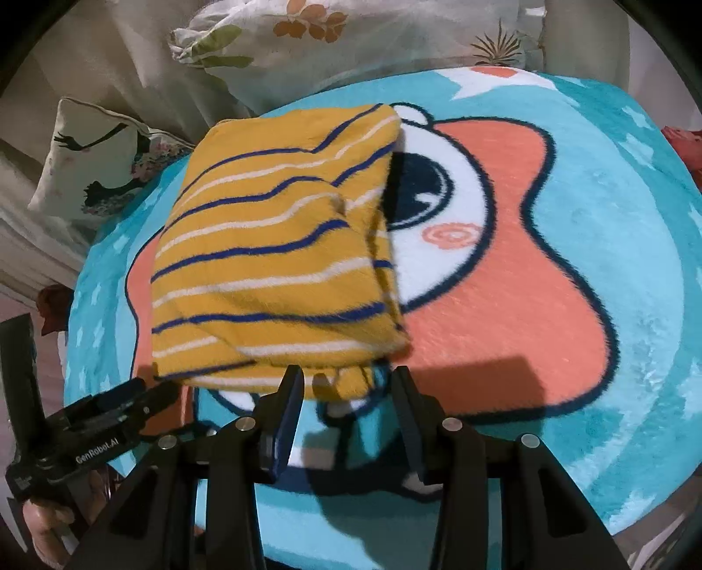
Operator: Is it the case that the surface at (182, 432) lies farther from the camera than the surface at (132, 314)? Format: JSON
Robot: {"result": false}
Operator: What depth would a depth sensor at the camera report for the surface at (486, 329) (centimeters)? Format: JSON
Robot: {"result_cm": 13.8}
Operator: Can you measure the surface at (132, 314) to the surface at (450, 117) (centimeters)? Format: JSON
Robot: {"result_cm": 42.5}
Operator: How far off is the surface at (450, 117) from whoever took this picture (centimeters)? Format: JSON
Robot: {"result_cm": 19.8}
